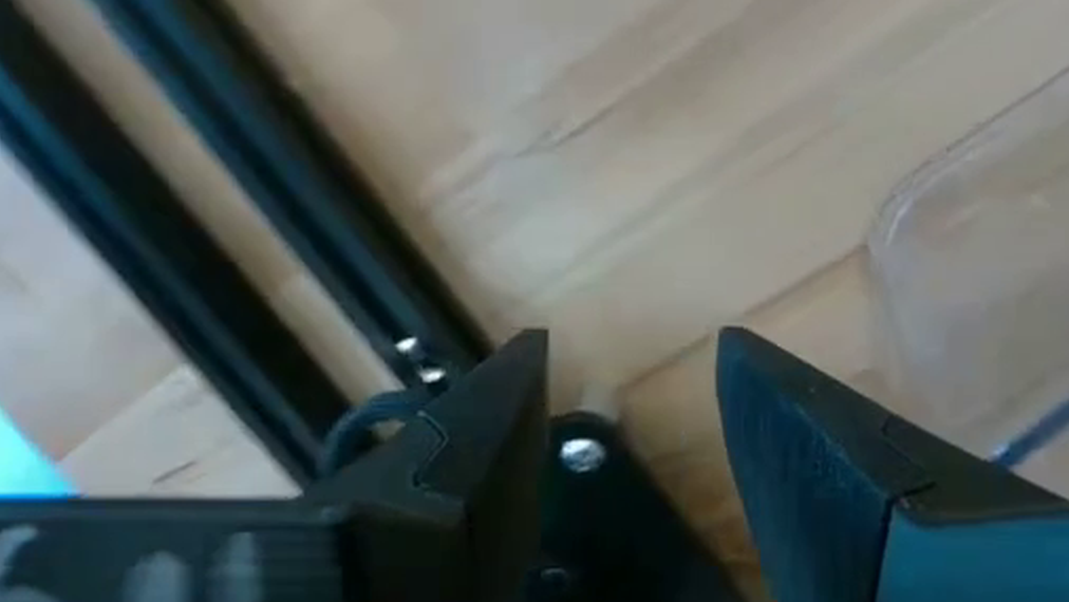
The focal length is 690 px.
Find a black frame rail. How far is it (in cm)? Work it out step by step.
Pixel: (167, 13)
Edge pixels: (201, 132), (277, 71)
Size in pixels = √((277 − 201)² + (132 − 71)²) = 97 px
Real size ≈ 2.6 cm
Distance = focal length × real size / size in pixels = 690 × 2.6 / 97 = 18.5 cm
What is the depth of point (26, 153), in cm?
19.3
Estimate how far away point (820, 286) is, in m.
0.176
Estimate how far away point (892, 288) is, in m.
0.172
